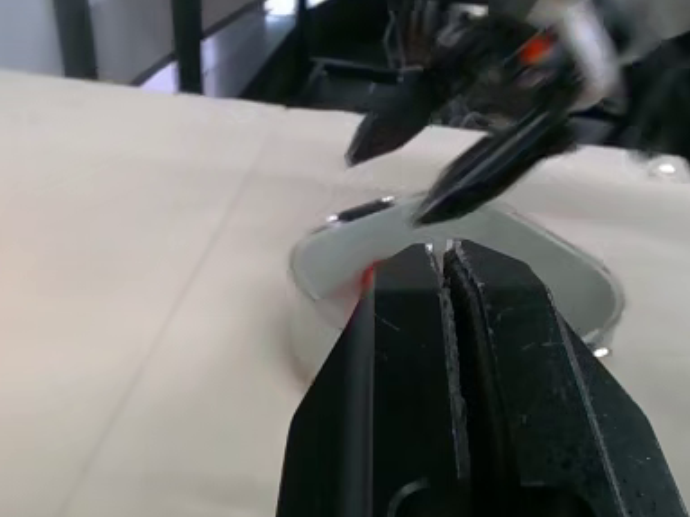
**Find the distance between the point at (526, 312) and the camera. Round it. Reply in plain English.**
Measured from the camera, the point at (526, 312) is 3 in away.

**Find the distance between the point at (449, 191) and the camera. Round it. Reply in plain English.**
Measured from the camera, the point at (449, 191) is 13 in away.

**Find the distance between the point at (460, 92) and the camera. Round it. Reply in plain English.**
Measured from the camera, the point at (460, 92) is 13 in away.

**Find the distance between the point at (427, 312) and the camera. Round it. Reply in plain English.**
Measured from the camera, the point at (427, 312) is 3 in away.

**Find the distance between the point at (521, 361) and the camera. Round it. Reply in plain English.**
Measured from the camera, the point at (521, 361) is 3 in away.

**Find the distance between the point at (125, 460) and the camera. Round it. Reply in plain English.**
Measured from the camera, the point at (125, 460) is 15 in away.

